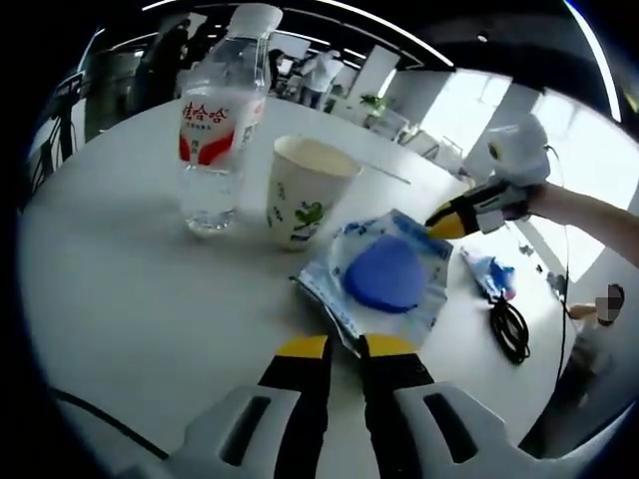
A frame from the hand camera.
> Estimate the camera's range to the surface at (454, 174). (in inches)
77.1 in
> does the camera sit more than 10 in from the paper cup at (305, 192)
True or false?
false
> In this picture, how far from the camera is the surface at (321, 204) in inches?
5.9 in
